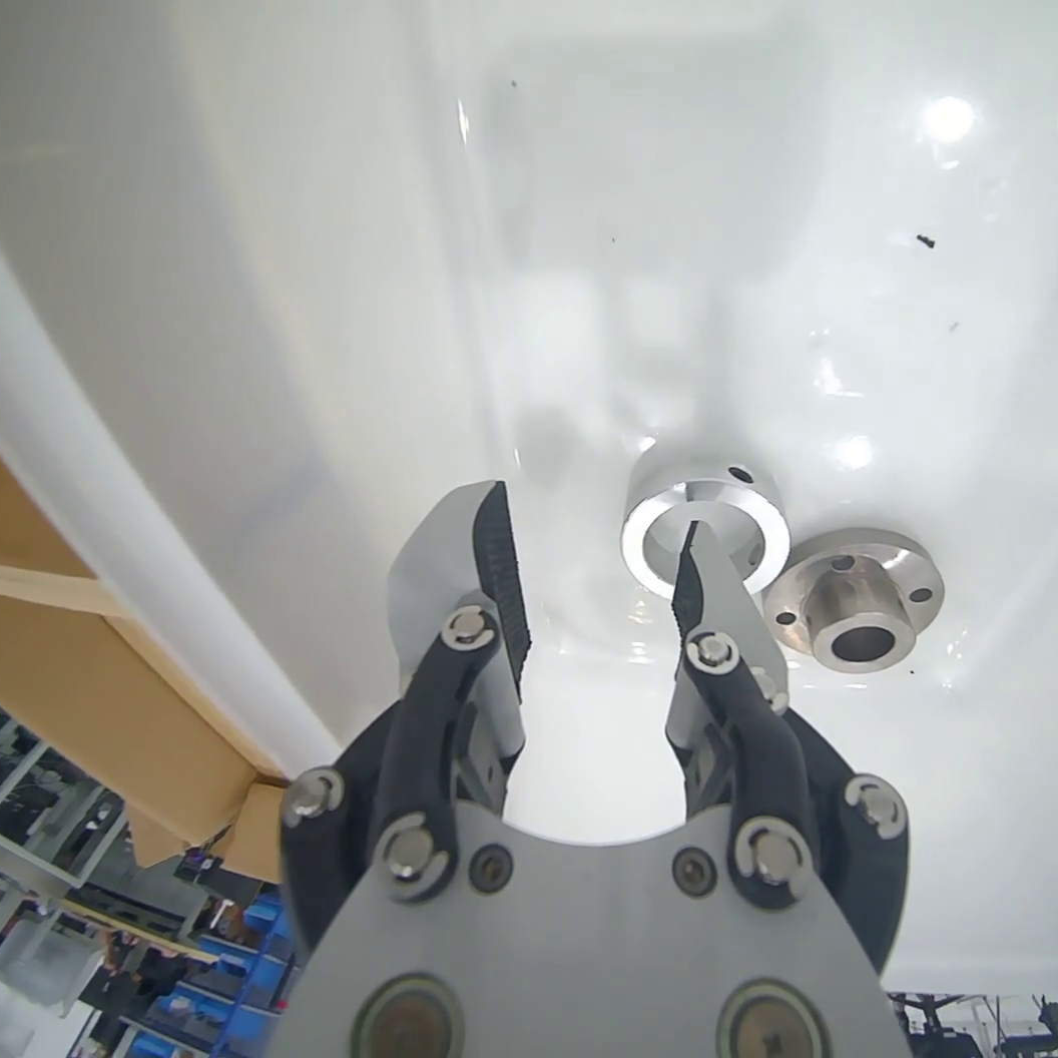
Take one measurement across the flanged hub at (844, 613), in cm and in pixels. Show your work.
True size ≈ 4.7 cm
Opposite edges: (816, 659), (895, 533)
Size in the image = √((895 - 816)² + (659 - 533)²) = 149 px
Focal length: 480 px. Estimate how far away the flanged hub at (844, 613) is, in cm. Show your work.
Depth = focal length · true size / size in the image = 480 · 4.7 / 149 = 15.1 cm
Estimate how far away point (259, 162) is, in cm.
11.0
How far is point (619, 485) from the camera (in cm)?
15.1
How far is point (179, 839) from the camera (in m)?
0.356
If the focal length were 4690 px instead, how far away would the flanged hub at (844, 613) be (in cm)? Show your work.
Depth = focal length · true size / size in the image = 4690 · 4.7 / 149 = 147.9 cm
